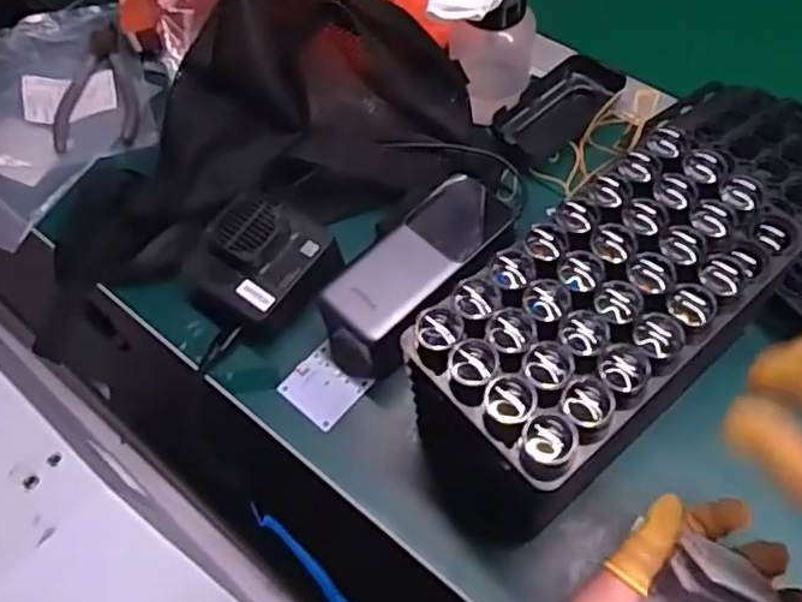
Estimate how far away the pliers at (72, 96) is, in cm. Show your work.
Edge pixels: (116, 23), (117, 141)
Physical span across the view ≈ 9.8 cm
Span in pixels = √((117 − 116)² + (141 − 23)²) = 118 px
Focal length ≈ 700 px
Distance = focal length × physical span ÷ span in pixels = 700 × 9.8 ÷ 118 = 58.1 cm
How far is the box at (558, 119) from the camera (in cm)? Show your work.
Edge pixels: (602, 63), (510, 159)
Physical span across the view ≈ 10.3 cm
Span in pixels = √((602 − 510)² + (159 − 63)²) = 133 px
Distance = focal length × physical span ÷ span in pixels = 700 × 10.3 ÷ 133 = 54.2 cm
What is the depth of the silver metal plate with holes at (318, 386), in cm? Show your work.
Edge pixels: (327, 342), (279, 395)
Physical span across the view ≈ 4.5 cm
Span in pixels = √((327 − 279)² + (395 − 342)²) = 72 px
Distance = focal length × physical span ÷ span in pixels = 700 × 4.5 ÷ 72 = 43.8 cm
